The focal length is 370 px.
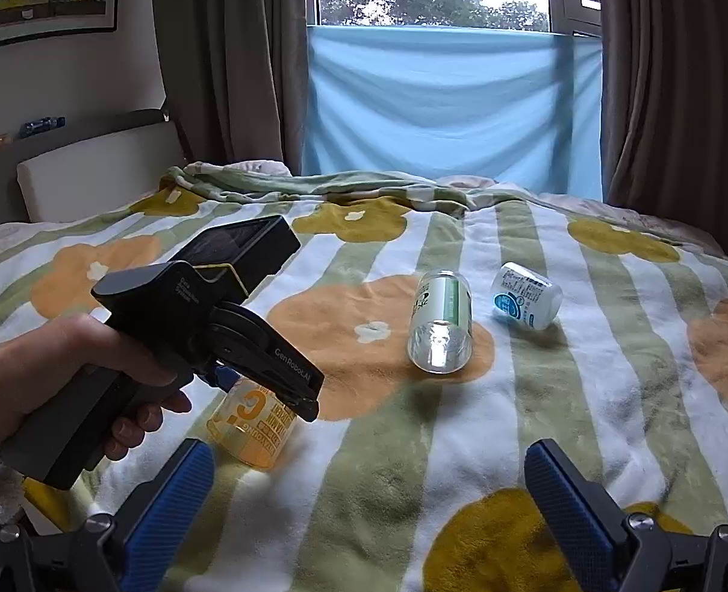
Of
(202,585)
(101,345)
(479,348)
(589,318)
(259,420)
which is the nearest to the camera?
(101,345)

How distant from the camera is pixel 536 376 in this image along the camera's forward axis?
12.92 inches

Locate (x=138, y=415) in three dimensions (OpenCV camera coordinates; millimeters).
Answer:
(-124, 62, 168)

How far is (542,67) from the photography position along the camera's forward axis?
97.8 centimetres

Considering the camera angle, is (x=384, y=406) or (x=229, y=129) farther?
(x=229, y=129)

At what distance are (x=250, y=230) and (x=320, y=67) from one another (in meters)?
1.238

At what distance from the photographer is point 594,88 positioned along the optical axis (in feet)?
3.106

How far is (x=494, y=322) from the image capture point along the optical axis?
0.428 metres

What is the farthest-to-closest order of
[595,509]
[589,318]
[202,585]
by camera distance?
[589,318]
[202,585]
[595,509]

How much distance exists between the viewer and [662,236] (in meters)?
0.737

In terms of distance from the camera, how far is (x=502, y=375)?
33.4cm

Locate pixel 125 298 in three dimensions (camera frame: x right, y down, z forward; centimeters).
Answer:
(-11.8, -0.2, 15.6)

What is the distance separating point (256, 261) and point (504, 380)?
24.8 centimetres

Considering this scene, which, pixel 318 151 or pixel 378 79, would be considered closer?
pixel 378 79

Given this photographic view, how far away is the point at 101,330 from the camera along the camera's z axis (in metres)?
0.143

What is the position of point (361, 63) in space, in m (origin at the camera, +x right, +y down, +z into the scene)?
(-0.009, -0.840, 1.143)

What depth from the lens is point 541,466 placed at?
95 mm

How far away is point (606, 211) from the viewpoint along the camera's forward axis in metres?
0.852

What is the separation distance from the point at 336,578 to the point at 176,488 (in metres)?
0.165

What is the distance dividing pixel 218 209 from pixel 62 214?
494mm

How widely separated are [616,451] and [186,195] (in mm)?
1060

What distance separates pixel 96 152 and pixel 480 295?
1.170 m
